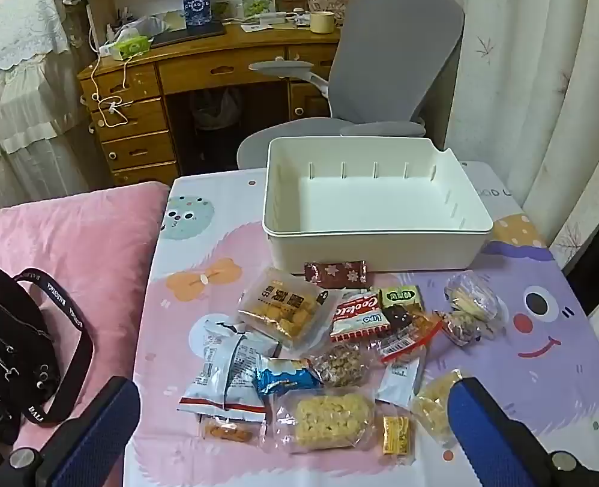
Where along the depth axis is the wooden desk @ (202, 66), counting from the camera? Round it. Roughly 125 cm
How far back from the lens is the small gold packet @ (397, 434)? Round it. Roughly 34 cm
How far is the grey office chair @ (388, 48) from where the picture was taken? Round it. Roughly 94 cm
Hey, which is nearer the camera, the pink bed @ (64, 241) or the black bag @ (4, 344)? The black bag
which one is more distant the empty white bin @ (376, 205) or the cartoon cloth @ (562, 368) The empty white bin
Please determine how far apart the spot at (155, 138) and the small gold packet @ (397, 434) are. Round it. Roughly 145 cm
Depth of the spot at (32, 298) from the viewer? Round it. Roughly 60 cm
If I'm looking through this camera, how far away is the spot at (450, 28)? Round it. Roughly 75 cm
